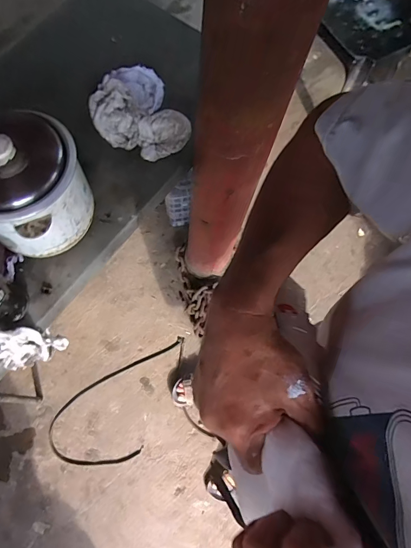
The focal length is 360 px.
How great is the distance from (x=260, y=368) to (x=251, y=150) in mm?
553

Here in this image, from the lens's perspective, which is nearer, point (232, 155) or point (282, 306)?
point (282, 306)

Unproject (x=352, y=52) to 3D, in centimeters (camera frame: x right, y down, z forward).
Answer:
(56.0, -85.0, 149.0)

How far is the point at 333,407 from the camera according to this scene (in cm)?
26.9

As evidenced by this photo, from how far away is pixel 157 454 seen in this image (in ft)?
4.123

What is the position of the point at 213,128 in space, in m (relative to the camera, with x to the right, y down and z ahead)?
(0.012, -0.263, 0.674)

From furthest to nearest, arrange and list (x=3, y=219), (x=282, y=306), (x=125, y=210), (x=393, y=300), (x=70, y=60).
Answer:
(x=70, y=60)
(x=125, y=210)
(x=3, y=219)
(x=282, y=306)
(x=393, y=300)

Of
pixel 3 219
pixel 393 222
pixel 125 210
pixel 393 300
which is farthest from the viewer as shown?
pixel 125 210

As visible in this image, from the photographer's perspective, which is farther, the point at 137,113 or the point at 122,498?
the point at 122,498

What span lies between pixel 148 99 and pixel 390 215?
0.833 metres

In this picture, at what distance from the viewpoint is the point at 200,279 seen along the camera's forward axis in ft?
4.758

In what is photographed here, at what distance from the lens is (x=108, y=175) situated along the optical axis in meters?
0.869

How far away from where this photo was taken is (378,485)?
22.5 cm

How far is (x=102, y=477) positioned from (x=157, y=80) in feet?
4.242

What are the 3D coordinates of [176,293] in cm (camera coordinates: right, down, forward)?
(-12.3, 8.3, 145.0)

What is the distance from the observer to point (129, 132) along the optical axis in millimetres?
894

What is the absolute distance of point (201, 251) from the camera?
120.2cm

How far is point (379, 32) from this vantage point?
61.76 inches

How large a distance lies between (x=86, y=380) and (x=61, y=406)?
0.441ft

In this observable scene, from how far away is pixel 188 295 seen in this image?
1429 millimetres

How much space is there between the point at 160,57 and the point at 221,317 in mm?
968

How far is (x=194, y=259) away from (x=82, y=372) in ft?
2.038

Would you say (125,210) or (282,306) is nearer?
(282,306)
